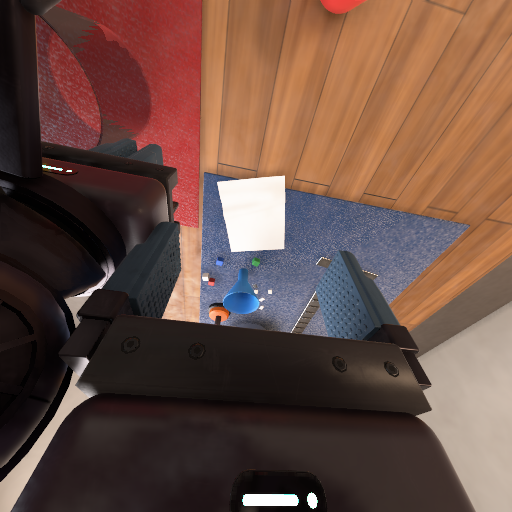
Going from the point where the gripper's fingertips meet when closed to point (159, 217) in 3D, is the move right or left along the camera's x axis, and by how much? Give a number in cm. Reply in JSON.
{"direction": "left", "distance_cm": 5.4}

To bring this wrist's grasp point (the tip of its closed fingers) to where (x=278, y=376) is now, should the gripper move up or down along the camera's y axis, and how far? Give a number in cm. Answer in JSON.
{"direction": "down", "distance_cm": 3.1}

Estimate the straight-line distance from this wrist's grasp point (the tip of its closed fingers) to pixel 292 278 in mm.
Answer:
584

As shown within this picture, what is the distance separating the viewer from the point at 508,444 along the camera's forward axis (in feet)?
6.031

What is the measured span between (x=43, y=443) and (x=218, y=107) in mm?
3569

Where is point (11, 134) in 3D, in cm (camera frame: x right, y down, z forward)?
(-8.2, -4.1, 6.9)

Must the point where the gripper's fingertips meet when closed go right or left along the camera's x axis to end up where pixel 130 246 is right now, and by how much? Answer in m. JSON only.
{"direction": "left", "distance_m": 0.066}

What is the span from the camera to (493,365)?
2018 millimetres

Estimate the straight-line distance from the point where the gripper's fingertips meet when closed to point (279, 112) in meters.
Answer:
0.394

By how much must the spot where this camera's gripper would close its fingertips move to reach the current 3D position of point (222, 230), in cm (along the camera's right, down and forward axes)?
(-9.4, -7.4, 44.1)

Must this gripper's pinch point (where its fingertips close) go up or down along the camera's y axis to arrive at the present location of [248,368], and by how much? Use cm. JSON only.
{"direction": "down", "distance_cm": 2.9}

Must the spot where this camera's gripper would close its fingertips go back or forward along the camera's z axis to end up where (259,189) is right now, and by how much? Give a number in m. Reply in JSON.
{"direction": "forward", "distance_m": 0.360}

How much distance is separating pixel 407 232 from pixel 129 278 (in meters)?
0.687

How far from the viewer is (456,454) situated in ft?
7.218

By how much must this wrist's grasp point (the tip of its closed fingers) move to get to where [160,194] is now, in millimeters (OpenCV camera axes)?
(-52, -36, -20)

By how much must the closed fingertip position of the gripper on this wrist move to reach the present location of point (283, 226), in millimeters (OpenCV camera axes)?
(76, -84, 431)

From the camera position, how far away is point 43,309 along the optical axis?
0.213 feet

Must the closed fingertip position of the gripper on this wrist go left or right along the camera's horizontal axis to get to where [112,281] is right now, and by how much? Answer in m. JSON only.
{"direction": "left", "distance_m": 0.054}

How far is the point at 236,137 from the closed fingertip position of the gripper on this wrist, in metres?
0.392

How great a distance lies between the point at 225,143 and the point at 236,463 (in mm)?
489
